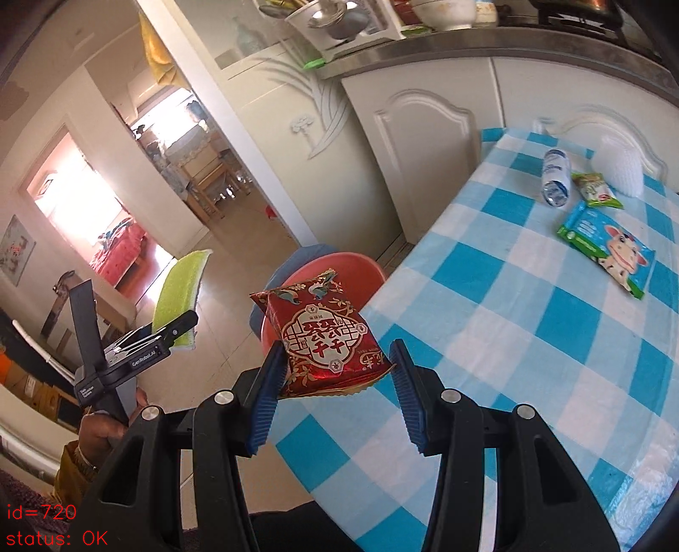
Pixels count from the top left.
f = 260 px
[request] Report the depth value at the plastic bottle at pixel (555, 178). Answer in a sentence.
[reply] The depth is 20.2 cm.
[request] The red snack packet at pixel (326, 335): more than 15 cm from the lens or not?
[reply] no
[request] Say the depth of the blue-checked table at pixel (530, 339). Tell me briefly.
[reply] Roughly 16.7 cm from the viewpoint.
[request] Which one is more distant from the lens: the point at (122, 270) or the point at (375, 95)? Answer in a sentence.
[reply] The point at (122, 270), it's more distant.
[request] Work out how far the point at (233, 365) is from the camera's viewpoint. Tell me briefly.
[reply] Roughly 112.2 cm.
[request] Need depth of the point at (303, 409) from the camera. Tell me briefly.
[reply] 21.4 cm, roughly.
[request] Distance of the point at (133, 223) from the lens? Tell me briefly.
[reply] 327.2 cm, roughly.
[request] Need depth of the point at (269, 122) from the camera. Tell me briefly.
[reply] About 56.9 cm from the camera.
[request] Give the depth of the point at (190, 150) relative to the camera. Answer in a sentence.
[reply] It's about 180.3 cm away.
